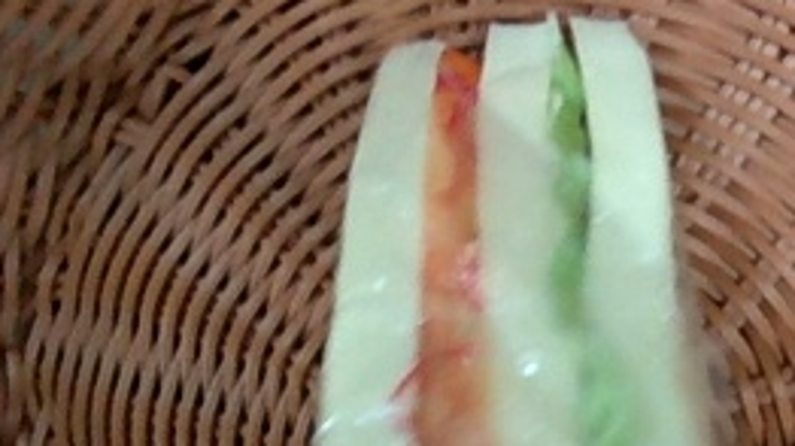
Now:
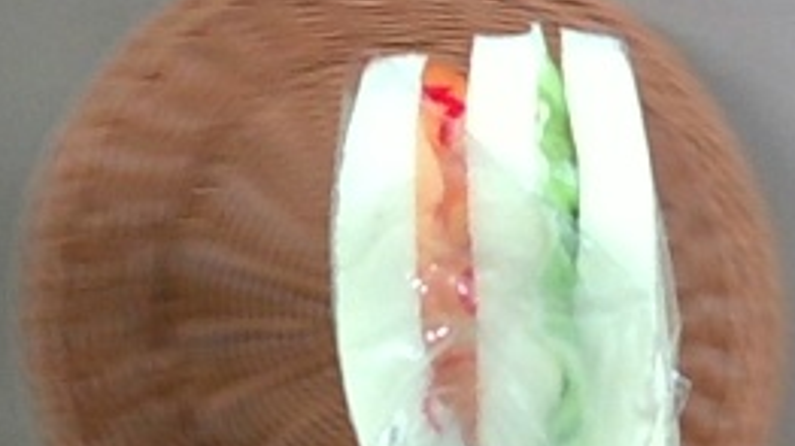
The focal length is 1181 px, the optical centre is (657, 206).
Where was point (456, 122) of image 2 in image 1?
moved
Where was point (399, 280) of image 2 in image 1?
moved
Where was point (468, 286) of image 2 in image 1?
moved
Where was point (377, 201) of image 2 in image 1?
moved
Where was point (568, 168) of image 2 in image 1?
moved
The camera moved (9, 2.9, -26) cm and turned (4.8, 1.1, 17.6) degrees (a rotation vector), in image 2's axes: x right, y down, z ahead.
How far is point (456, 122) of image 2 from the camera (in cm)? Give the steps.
Same point in image 1: it moved, so can't triangulate
Depth ≈ 18.1 cm
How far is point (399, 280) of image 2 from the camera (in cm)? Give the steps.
Same point in image 1: it moved, so can't triangulate
Depth ≈ 16.9 cm
